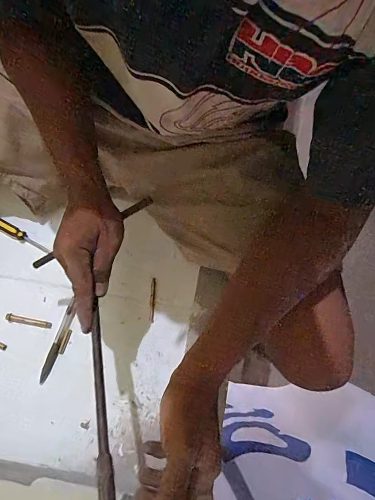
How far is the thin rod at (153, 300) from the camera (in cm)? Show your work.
Opposite edges: (153, 277), (151, 323)
Physical size ≈ 7.3 cm
Size in pixels = √((153 - 151)² + (323 - 277)²) = 46 px
Focal length ≈ 340 px
Distance = focal length · physical size / size in pixels = 340 · 7.3 / 46 = 54.0 cm
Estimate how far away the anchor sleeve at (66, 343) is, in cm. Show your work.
Opposite edges: (70, 328), (59, 354)
Physical size ≈ 4.3 cm
Size in pixels = √((70 - 59)² + (354 - 328)²) = 28 px
Distance = focal length · physical size / size in pixels = 340 · 4.3 / 28 = 52.2 cm
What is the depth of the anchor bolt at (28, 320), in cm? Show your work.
Opposite edges: (5, 317), (52, 325)
Physical size ≈ 7.4 cm
Size in pixels = √((52 - 5)² + (325 - 317)²) = 48 px
Distance = focal length · physical size / size in pixels = 340 · 7.4 / 48 = 52.4 cm
